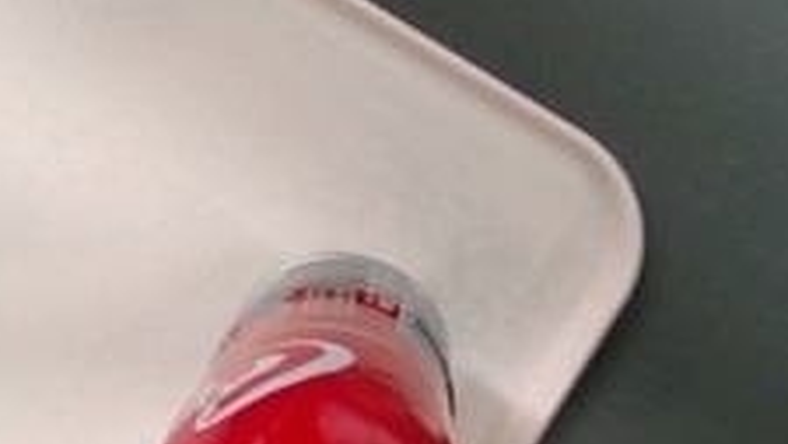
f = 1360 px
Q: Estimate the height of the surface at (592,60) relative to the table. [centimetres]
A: Its height is 0.0 centimetres.
